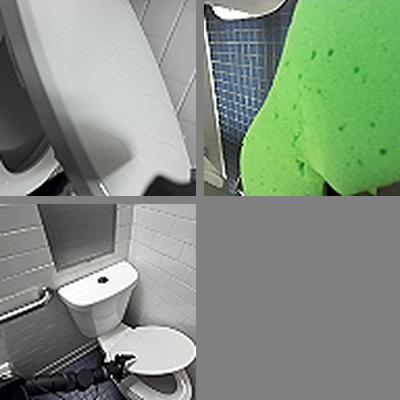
Prompt: How far into the scene is the surface at x=246, y=17, counting from the camera, in metres?
Response: 0.752

Prompt: How far into the scene is the surface at x=278, y=44, counting from the camera, in metres?
Response: 0.691

Prompt: How far into the scene is the surface at x=223, y=36, counting from the camera, in metres?
Response: 0.896

Prompt: How far into the scene is the surface at x=209, y=109, counting from the camera, in metres?
Response: 1.073

Prompt: How far into the scene is the surface at x=265, y=13, counting from the camera, in metres?
Response: 0.692

Prompt: How far into the scene is the surface at x=223, y=126, counting from the camera, in metres?
Response: 1.099

Prompt: Q: distance between the surface at x=265, y=13 and the surface at x=223, y=126, in metres?
Response: 0.715

Prompt: How far off is the surface at x=234, y=65 from whoever took this picture, in metres?
Response: 0.896

